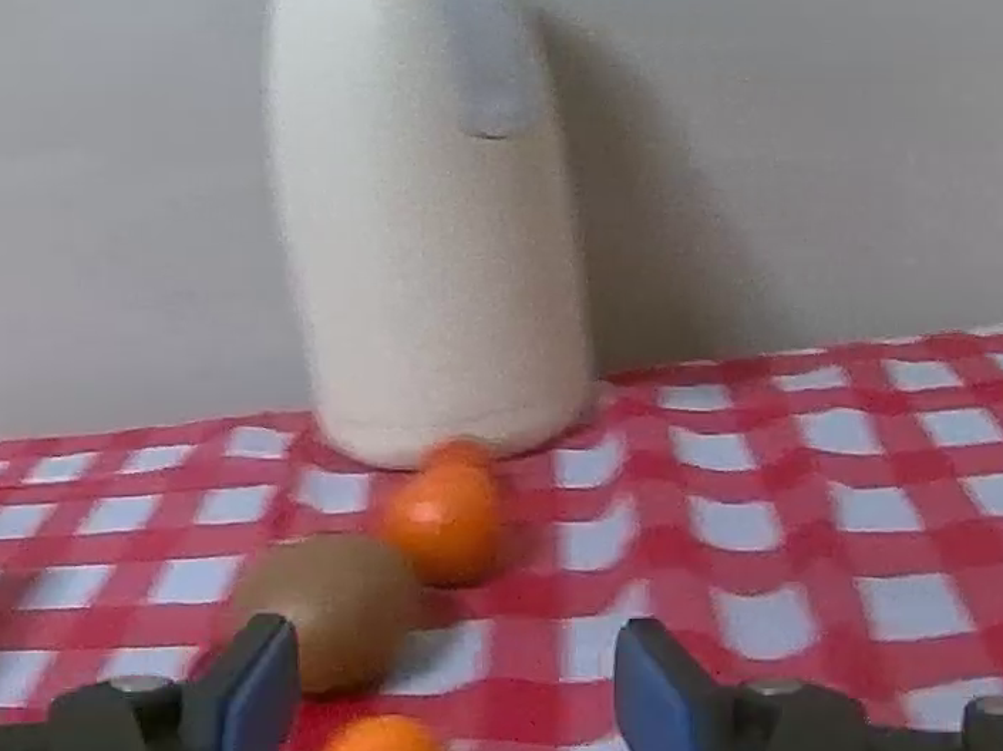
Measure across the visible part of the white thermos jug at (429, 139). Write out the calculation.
Physical span: about 12.1 cm
Edge pixels: (272, 166), (555, 118)
Span in pixels = sqrt((555 - 272)^2 + (166 - 118)^2) = 287 px
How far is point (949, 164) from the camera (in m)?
0.53
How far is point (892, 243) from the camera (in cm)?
54.3
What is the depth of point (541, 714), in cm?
28.9
